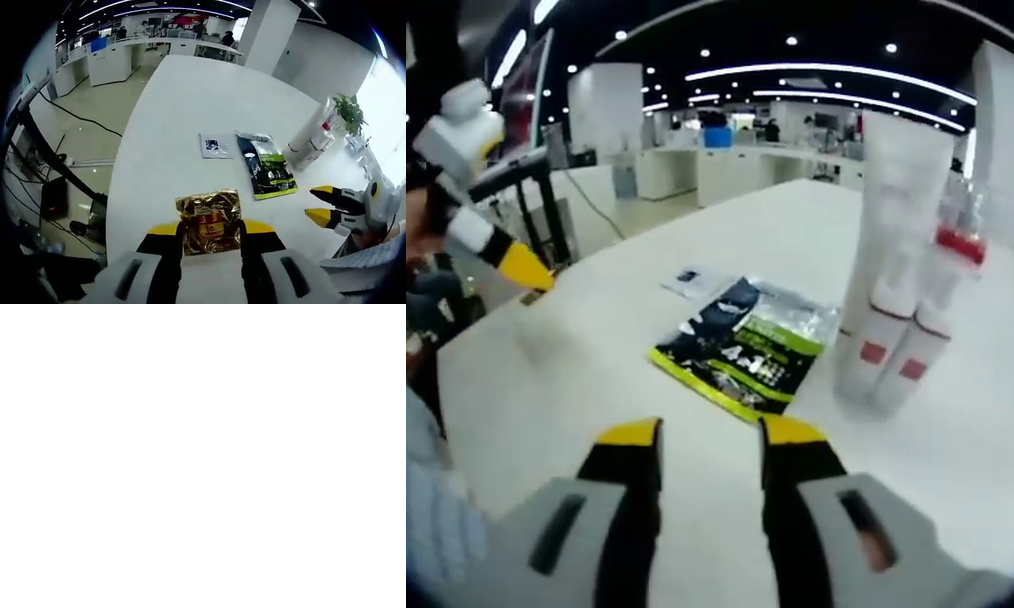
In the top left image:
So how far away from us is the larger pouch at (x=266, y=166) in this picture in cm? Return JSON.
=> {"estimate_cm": 25.4}
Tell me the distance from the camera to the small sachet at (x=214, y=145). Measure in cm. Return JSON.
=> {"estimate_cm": 25.8}
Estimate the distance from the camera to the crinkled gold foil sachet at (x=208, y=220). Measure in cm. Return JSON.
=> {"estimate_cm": 10.8}
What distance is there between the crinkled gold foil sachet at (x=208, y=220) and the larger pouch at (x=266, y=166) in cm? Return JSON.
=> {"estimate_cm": 19.1}
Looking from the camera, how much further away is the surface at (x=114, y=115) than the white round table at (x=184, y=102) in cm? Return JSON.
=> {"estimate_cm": 91.2}
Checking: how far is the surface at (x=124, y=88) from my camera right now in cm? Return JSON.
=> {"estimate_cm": 159.1}
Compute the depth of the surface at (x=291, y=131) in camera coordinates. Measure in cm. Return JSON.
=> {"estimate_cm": 37.7}
